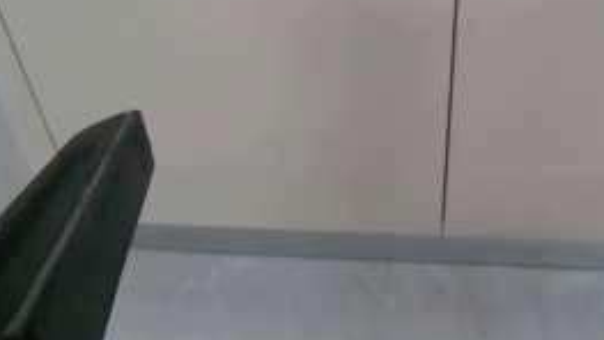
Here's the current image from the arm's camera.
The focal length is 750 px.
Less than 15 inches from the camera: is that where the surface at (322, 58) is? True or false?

false

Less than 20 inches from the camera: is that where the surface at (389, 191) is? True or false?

false

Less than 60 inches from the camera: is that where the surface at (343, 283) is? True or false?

true

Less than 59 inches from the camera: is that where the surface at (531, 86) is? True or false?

true

